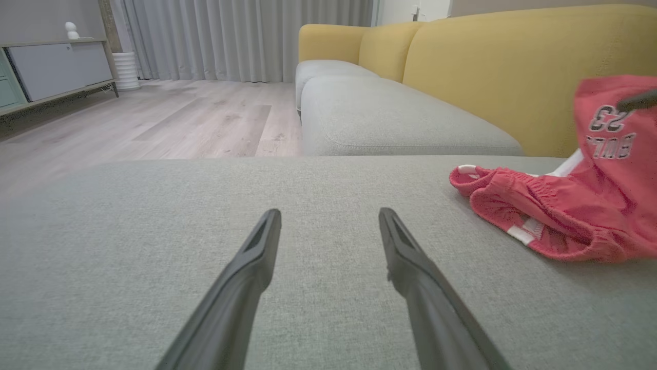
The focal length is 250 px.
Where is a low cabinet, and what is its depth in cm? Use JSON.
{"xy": [56, 66], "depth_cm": 161.2}
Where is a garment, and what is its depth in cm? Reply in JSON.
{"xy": [564, 215], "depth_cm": 20.3}
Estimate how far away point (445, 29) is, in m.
1.107
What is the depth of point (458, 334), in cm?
5.8
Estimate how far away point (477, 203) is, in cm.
25.6
